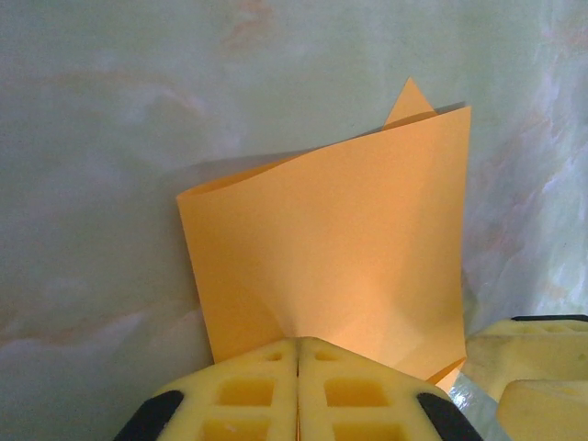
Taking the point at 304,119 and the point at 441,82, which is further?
the point at 441,82

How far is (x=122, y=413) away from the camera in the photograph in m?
0.07

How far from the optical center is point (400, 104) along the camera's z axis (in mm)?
95

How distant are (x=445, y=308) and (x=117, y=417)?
0.379 ft

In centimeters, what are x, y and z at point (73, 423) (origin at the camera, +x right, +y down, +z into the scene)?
(-4.0, 3.6, 6.4)

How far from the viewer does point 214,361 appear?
7.9cm

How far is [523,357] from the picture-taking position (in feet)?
0.48

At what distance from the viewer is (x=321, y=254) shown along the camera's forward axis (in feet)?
0.29

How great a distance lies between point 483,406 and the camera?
206 millimetres

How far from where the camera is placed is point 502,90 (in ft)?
0.41

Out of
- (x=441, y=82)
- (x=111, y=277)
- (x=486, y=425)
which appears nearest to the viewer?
(x=111, y=277)

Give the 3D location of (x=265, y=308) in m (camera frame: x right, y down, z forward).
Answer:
(-0.007, 0.020, 0.083)

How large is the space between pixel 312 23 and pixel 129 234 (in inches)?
2.14

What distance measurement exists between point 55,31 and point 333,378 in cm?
7.3

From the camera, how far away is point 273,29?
68 millimetres

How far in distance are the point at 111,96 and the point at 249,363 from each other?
56mm

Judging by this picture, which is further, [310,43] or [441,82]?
[441,82]
